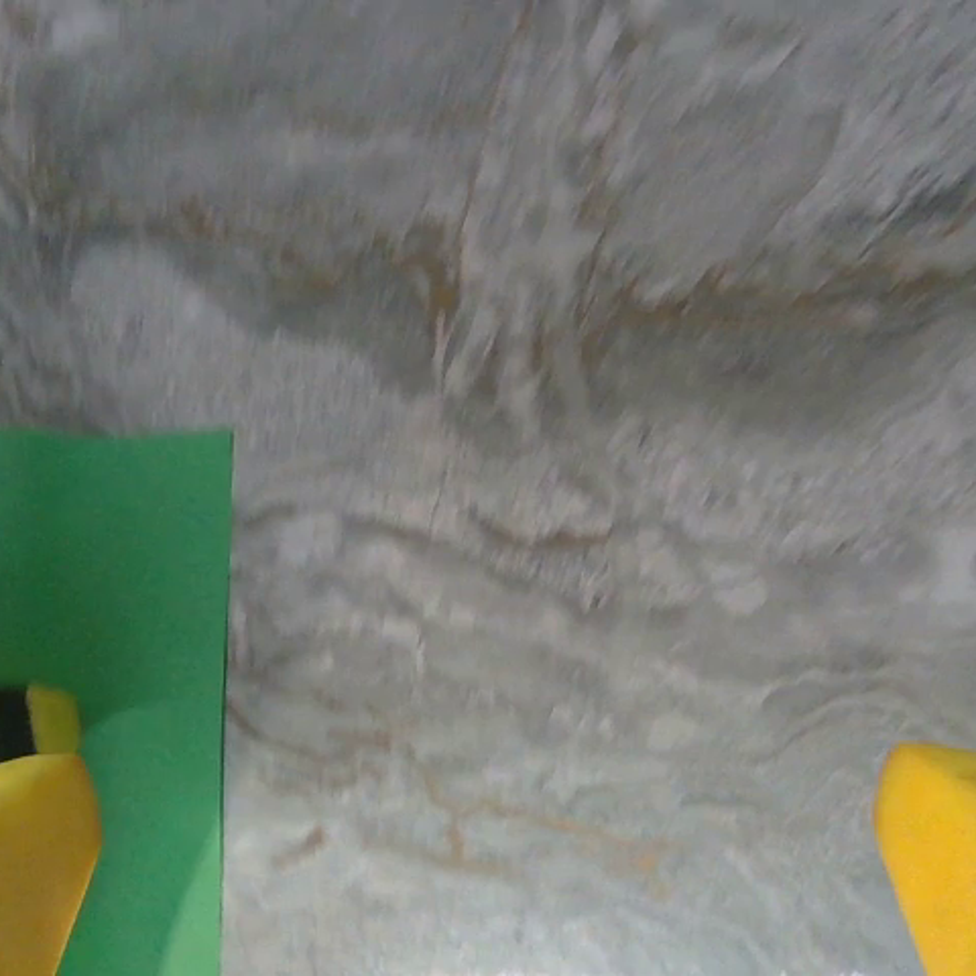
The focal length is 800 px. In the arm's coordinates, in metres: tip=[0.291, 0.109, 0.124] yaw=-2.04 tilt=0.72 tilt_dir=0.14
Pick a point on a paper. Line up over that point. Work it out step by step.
Paper: at (90, 590)
Spot straight below the gripper: (691, 686)
Offset right in the image ≈ -0.208 m
Offset up in the image ≈ 0.027 m
Image right, in the arm's axes = (cos(yaw), sin(yaw)) = (cos(-2.04), sin(-2.04)) = (-0.452, -0.892)
Image up, in the arm's axes = (-sin(yaw), cos(yaw)) = (0.892, -0.452)
Move = offset right × image right + offset up × image up = -0.208 × (-0.452, -0.892) + 0.027 × (0.892, -0.452) = (0.118, 0.173) m
Goal = tip + move = (0.291, 0.109) + (0.118, 0.173) = (0.409, 0.282) m
Length of the move = √(0.118² + 0.173²) = 0.209 m
Lined up before moving (within 0.02 m)? 0.209 ≥ 0.02, so no
